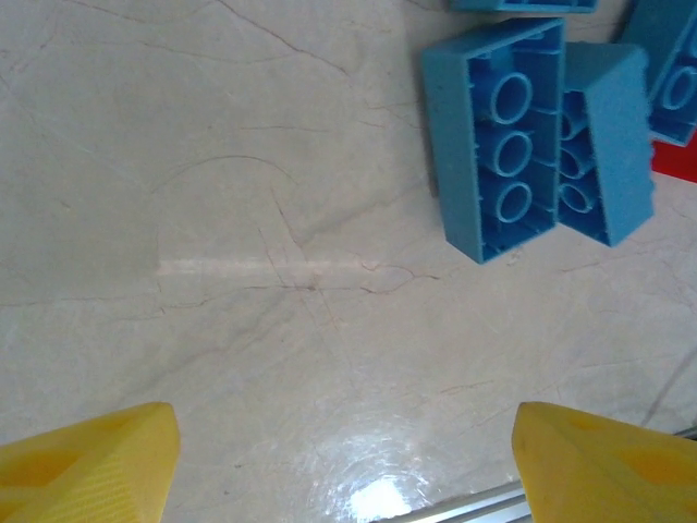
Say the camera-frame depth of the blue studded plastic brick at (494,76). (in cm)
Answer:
10.9
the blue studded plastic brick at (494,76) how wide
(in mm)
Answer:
37
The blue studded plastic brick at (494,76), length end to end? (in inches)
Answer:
2.6
